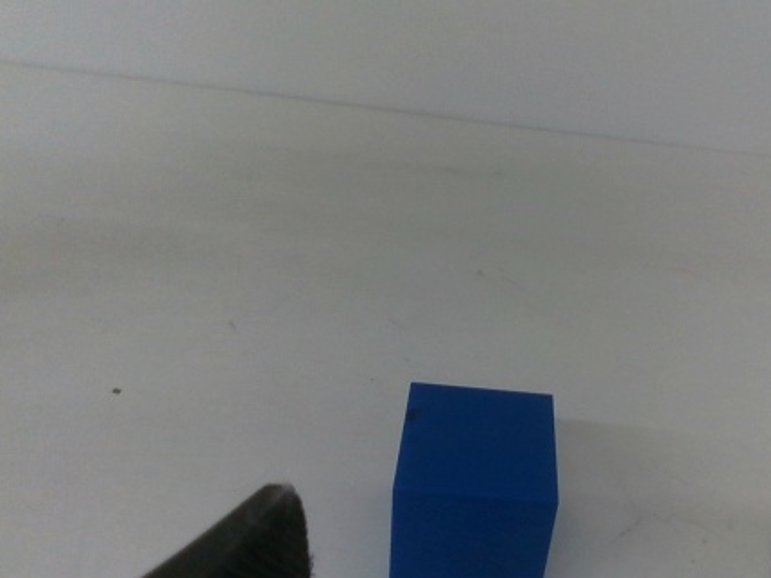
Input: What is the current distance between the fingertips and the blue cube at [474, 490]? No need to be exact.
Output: 12 cm from the fingertips.
